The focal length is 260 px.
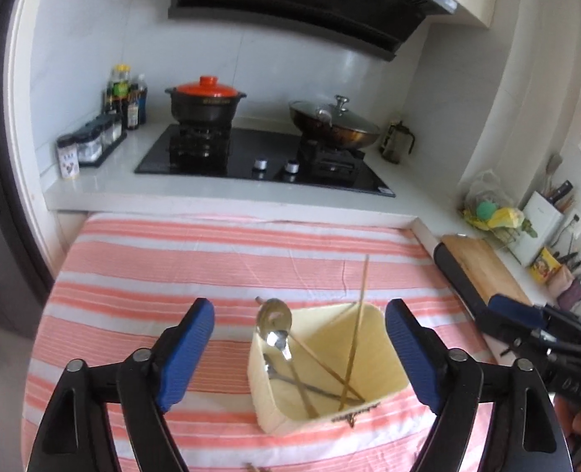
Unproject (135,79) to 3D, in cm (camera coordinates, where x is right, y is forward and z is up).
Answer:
(-59.2, 71.9, 58.8)

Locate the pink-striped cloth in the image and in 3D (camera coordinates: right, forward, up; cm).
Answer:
(174, 257), at (-22.0, 45.8, -4.2)

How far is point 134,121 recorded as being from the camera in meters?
0.761

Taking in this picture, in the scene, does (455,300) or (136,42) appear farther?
(136,42)

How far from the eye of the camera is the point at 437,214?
29.58 inches

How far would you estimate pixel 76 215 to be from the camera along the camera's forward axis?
48.6 centimetres

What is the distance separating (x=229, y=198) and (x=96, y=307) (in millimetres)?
356

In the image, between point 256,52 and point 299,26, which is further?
point 256,52

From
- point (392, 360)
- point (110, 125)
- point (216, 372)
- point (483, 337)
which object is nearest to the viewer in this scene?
point (392, 360)

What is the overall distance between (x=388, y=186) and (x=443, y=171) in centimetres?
26.3

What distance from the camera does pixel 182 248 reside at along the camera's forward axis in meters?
0.478

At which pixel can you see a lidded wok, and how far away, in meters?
[334, 123], 0.666 meters

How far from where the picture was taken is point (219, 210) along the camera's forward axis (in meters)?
0.560

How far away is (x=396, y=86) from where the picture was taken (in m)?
0.980

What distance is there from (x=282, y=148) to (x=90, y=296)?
0.733 metres

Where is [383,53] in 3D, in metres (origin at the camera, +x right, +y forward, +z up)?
(0.369, 0.802, 0.735)

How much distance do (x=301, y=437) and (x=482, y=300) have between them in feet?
1.570

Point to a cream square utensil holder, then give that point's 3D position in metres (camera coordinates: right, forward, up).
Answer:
[267, 400], at (-0.023, 0.217, -0.161)

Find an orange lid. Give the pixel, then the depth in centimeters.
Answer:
(207, 88), 62.0 centimeters

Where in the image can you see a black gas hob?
(258, 157)

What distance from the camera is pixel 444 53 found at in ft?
2.431

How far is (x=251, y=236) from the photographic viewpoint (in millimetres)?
553
